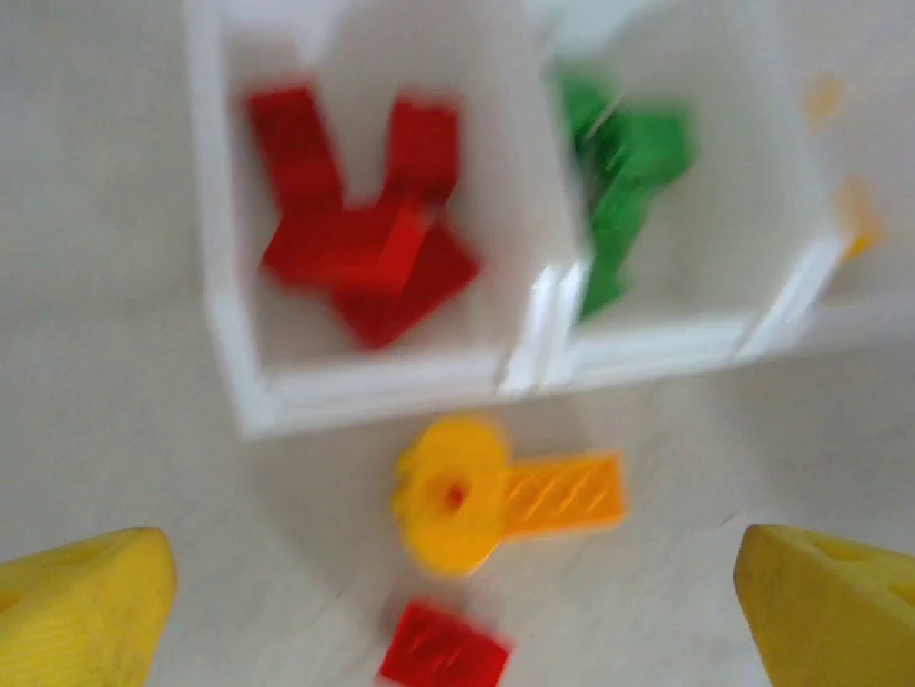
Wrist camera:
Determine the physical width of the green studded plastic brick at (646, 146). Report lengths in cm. Just about 5.0 centimetres.
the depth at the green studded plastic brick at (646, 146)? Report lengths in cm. Approximately 27.4 centimetres.
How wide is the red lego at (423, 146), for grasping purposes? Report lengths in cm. Around 3.2 centimetres, I'd say.
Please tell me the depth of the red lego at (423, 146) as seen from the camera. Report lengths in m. Approximately 0.252 metres.
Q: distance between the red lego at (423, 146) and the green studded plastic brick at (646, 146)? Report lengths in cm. Just about 11.1 centimetres.
